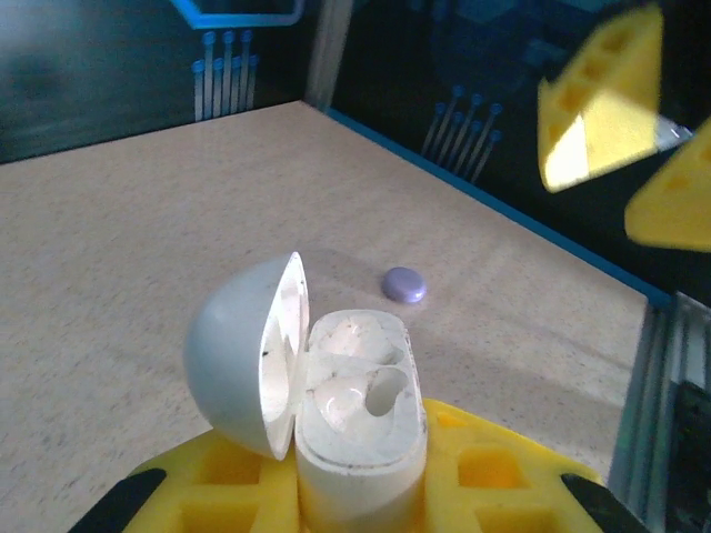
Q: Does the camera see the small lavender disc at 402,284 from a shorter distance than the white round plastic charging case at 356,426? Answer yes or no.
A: No.
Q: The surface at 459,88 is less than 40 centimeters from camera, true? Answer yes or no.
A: No.
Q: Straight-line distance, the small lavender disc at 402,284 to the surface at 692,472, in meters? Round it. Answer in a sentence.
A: The 3D distance between the small lavender disc at 402,284 and the surface at 692,472 comes to 0.32 meters.
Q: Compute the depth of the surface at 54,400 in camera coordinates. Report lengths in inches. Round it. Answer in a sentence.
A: The surface at 54,400 sits 13 inches from the camera.
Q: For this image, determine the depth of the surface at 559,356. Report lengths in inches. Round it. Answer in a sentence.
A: Along the camera's viewing axis, the surface at 559,356 is 19 inches out.
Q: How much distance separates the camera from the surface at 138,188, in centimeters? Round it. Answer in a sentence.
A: The surface at 138,188 lies at roughly 53 centimeters from the camera.
